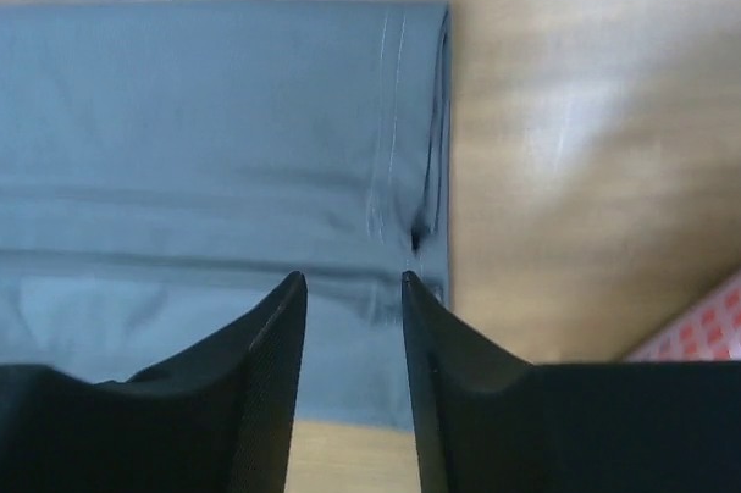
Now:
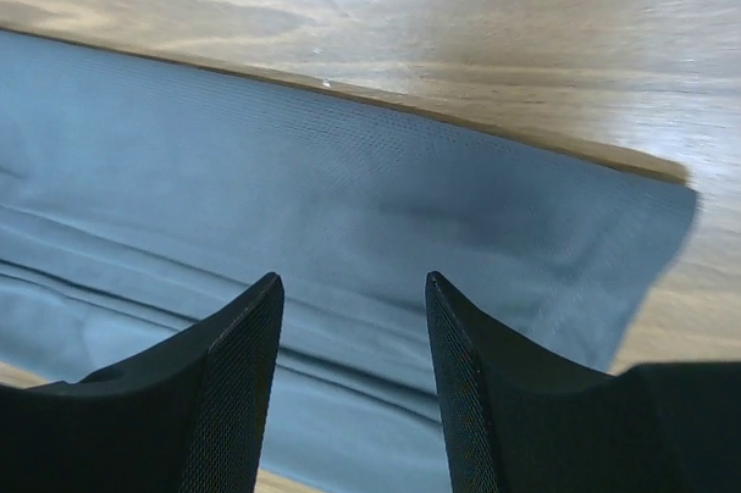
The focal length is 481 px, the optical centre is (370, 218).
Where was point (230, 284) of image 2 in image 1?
[136, 207]
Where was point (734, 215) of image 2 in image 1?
[487, 19]
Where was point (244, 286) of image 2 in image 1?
[148, 204]
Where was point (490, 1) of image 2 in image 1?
out of view
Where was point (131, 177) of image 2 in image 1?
[32, 119]
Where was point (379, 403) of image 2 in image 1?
hidden
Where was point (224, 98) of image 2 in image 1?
[92, 20]
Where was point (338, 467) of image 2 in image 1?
hidden
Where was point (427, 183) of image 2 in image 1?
[264, 55]
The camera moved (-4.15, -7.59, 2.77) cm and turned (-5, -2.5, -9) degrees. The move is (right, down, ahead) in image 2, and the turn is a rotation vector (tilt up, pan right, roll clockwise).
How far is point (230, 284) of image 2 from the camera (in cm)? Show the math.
Same point in image 1: (136, 207)
Lens distortion: small
Without the rotation = (136, 207) rotated by (5, 2.5, 9) degrees = (167, 131)
Parallax in y = 131 - 284 = -153 px
Pixels from centre = 131 - 218 = -87 px
Depth = (focal length * move down - pixels from centre * move ahead) / parallax = (481 * (-7.59) - (-87) * 2.77) / (-153) = (-3650.79 - (-240.99)) / (-153) = -3409.8 / (-153) = 22.3 cm
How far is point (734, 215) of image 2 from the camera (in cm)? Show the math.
Same point in image 1: (487, 19)
Lens distortion: small
Without the rotation = (487, 19) rotated by (5, 2.5, 9) degrees = (549, -11)
Parallax in y = -11 - 215 = -226 px
Pixels from centre = -11 - 218 = -229 px
Depth = (focal length * move down - pixels from centre * move ahead) / parallax = (481 * (-7.59) - (-229) * 2.77) / (-226) = (-3650.79 - (-634.33)) / (-226) = -3016.46 / (-226) = 13.3 cm
